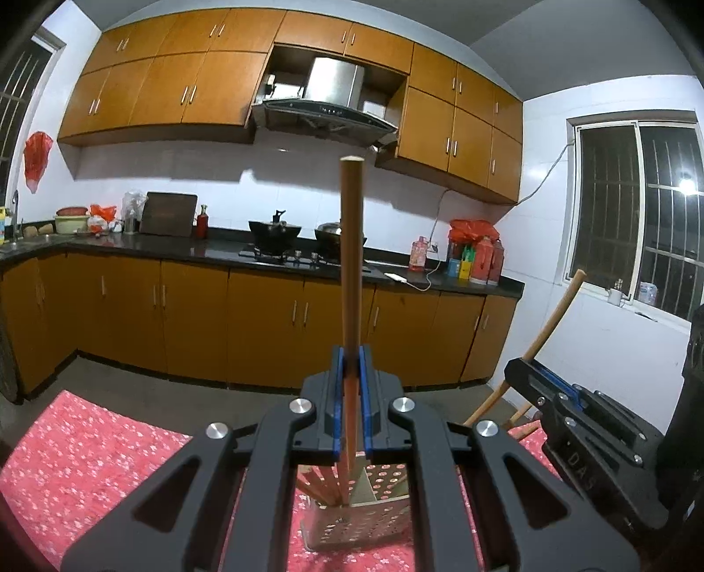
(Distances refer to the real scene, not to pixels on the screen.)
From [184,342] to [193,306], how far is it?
221 mm

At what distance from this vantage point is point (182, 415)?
104.2cm

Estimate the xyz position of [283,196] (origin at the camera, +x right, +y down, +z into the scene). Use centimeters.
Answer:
(-45.0, -60.9, 170.1)

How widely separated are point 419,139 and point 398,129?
14.1 cm

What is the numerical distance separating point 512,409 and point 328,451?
2.066 meters

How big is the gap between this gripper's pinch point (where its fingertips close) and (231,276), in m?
1.225

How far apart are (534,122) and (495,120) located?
396 millimetres

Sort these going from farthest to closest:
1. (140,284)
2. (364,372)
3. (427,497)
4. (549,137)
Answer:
(549,137) > (140,284) > (364,372) > (427,497)

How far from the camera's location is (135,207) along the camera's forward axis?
1.340 m

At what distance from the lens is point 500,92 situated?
1515mm

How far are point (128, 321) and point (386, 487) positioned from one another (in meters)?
1.518

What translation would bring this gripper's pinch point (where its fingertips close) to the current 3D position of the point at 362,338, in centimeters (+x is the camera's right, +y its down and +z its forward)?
(6.5, 24.6, 133.1)

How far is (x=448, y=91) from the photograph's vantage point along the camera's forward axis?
1426 mm

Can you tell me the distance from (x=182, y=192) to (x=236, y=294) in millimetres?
944

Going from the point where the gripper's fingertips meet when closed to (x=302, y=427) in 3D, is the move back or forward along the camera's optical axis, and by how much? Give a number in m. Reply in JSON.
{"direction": "back", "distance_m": 0.058}

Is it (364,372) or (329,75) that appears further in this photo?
(329,75)

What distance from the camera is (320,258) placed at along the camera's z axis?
152.3 cm

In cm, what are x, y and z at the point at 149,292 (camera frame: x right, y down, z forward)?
(-103.0, 2.7, 110.4)

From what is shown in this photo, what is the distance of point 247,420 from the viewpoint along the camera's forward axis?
3.810 feet

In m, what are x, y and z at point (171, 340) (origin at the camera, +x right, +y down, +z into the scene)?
(-0.959, 0.287, 1.196)

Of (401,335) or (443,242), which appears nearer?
(401,335)

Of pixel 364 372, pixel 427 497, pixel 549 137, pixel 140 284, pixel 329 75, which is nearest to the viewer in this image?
pixel 427 497

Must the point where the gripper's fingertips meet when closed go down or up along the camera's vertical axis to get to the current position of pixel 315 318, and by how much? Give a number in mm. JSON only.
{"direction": "down", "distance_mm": 124}

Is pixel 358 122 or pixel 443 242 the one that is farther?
pixel 443 242

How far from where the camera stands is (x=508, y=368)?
0.479ft

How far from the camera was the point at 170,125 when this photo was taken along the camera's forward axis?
1100 millimetres

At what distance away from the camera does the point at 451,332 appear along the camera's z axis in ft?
5.306
